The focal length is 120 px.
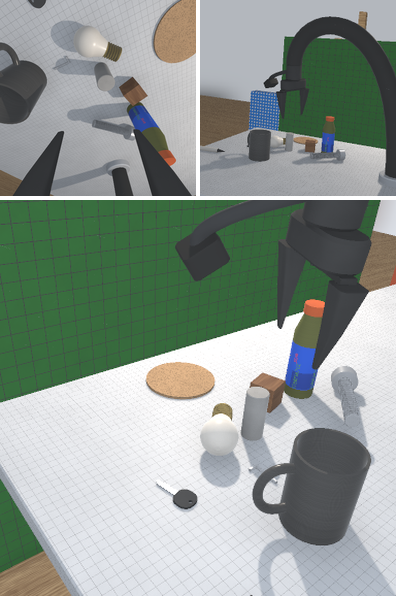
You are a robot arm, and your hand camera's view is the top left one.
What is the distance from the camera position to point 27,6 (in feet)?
0.56

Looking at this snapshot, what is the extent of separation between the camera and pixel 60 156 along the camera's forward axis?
1.266ft

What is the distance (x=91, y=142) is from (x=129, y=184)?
0.19m

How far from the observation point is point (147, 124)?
0.753ft

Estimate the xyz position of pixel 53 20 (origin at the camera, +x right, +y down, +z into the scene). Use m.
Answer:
(-0.070, -0.122, 0.184)

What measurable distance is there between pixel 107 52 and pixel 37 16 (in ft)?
0.39

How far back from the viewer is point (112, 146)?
38.4 centimetres

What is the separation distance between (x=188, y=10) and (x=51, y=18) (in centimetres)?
22.0

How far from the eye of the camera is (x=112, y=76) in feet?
0.58

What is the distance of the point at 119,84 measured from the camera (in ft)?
0.85

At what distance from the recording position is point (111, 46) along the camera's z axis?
0.18 m

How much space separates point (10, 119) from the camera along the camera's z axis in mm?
179

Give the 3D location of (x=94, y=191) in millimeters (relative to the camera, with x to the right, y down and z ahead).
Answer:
(-17, 457, 575)

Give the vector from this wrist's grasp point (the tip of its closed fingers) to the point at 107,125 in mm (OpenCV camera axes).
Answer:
(24, 31, 155)

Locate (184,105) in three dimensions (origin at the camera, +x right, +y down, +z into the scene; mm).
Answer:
(228, 21, 315)

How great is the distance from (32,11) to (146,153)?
240 mm

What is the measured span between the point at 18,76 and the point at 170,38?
26.0 cm

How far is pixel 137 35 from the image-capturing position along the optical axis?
209mm

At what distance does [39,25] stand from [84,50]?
88 mm
